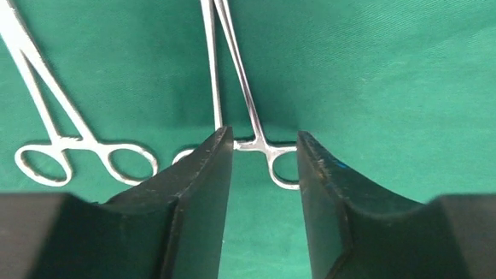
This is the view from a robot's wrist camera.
1. am i left of the paired scissors at (14, 32)
A. No B. Yes
A.
2. I need the approach-axis distance from the fingertips to the paired scissors at (14, 32).
2.1cm
